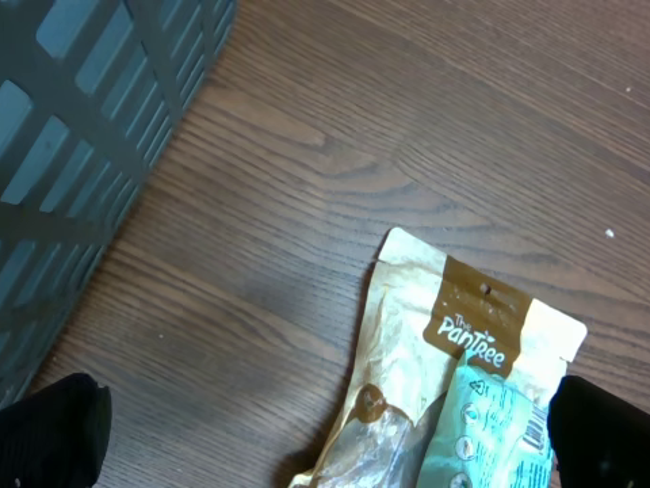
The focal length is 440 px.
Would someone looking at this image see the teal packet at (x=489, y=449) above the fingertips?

No.

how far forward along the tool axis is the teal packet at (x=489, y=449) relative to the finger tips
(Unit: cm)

Approximately 10.3 cm.

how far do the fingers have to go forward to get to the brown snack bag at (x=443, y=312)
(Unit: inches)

Approximately 6.4 in.

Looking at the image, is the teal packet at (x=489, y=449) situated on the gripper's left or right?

Right.

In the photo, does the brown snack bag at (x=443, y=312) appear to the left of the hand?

No.

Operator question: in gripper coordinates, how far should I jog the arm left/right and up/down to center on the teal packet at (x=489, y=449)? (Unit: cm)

10.0 cm to the right; 14.2 cm down.

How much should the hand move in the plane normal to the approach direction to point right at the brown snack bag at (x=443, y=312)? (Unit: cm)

8.2 cm to the right; 9.0 cm down.

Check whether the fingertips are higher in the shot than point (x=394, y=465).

Yes.

